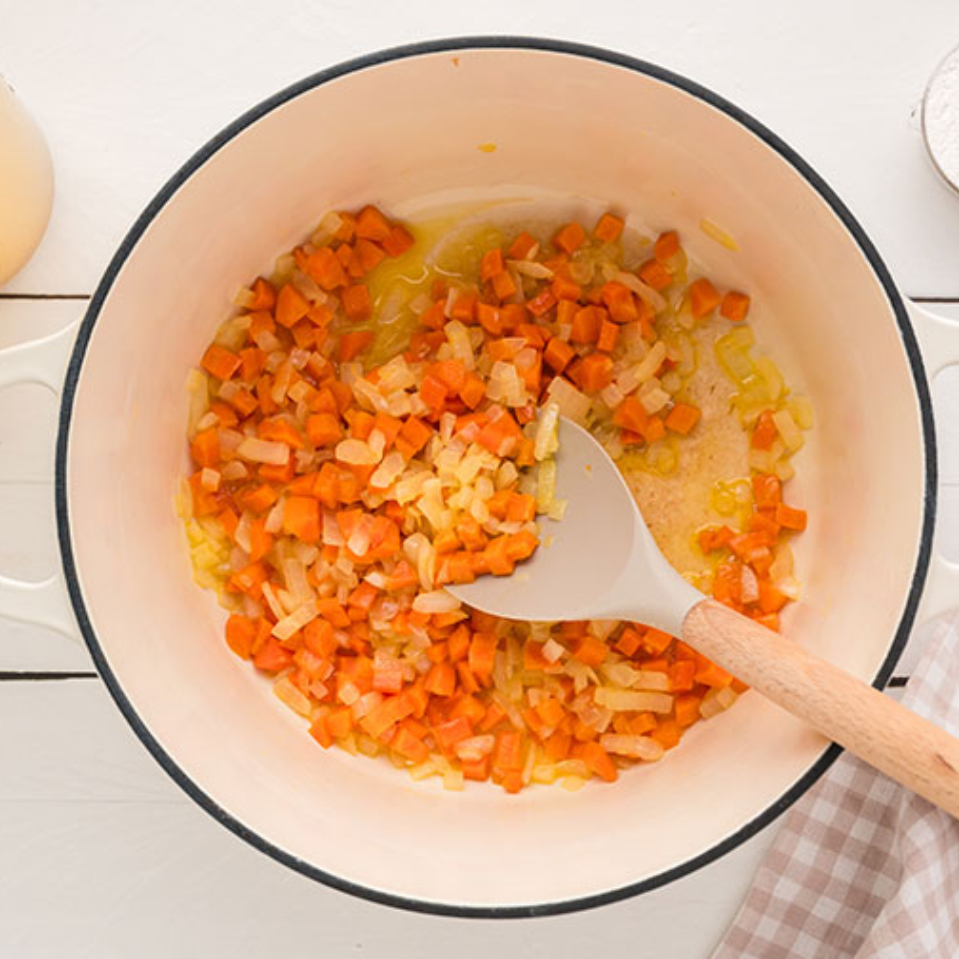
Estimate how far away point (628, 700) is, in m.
0.53
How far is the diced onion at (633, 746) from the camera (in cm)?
53.3
